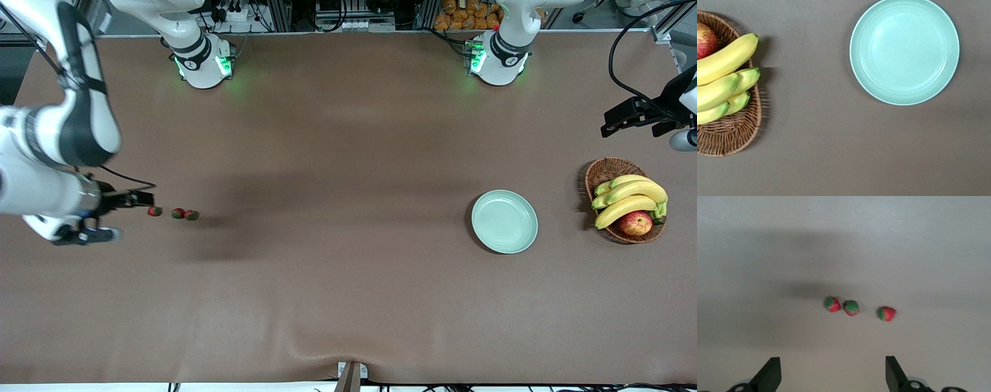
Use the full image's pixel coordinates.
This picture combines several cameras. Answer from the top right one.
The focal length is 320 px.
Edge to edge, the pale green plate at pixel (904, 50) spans 7.9 inches.
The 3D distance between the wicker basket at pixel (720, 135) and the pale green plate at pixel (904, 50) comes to 16.0 inches.
